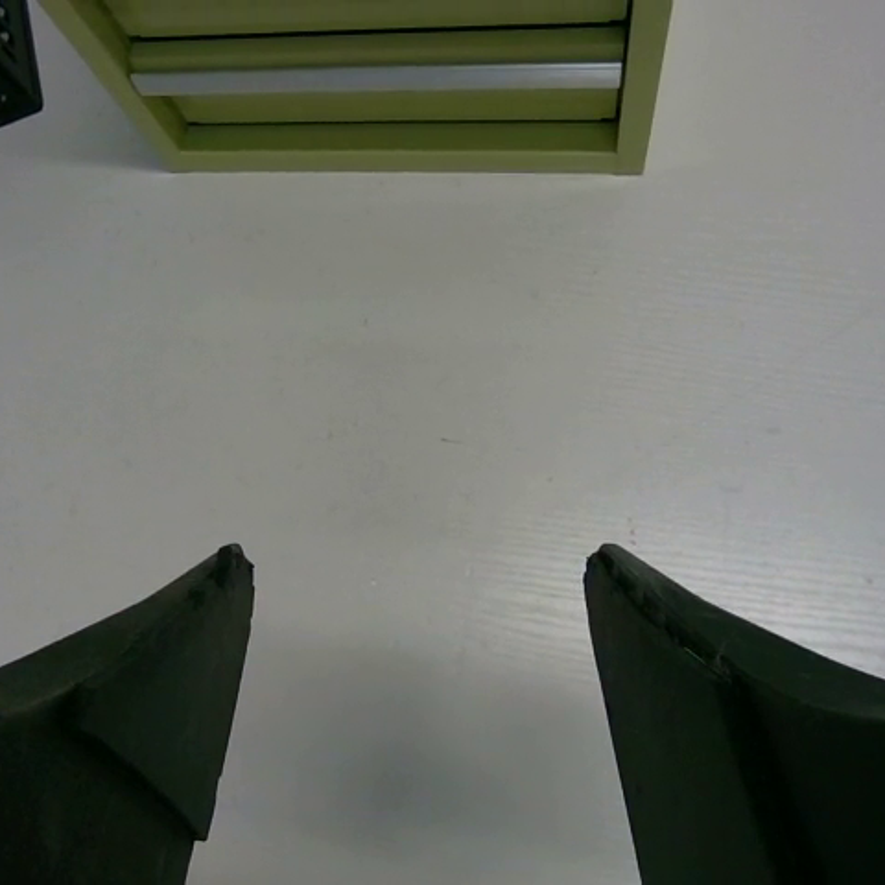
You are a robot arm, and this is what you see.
side-to-side offset of the silver strip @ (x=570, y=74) from fingertips
[millimetres] 68 millimetres to the right.
Forward gap along the gripper's axis between gripper tips and the drawer box @ (x=235, y=83), in millimetres? 284 millimetres.
In the direction the gripper is pointing, how far off is the silver strip, in millimetres? 250 millimetres.
Where does the drawer box @ (x=235, y=83) sit, left or right, with respect to the gripper? Left.
